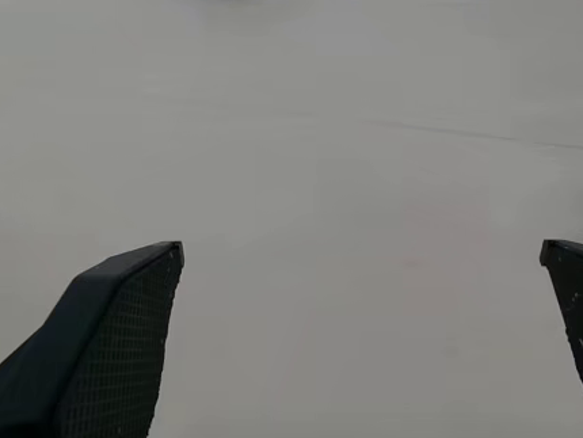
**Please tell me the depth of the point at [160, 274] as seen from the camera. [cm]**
about 9.0 centimeters

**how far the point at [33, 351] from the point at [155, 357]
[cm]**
about 2.5 centimeters

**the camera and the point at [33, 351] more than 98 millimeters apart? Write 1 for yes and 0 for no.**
0

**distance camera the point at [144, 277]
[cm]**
about 8.2 centimeters

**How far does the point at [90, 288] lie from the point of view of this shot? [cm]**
about 7.4 centimeters

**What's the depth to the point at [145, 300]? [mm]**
about 83 millimeters

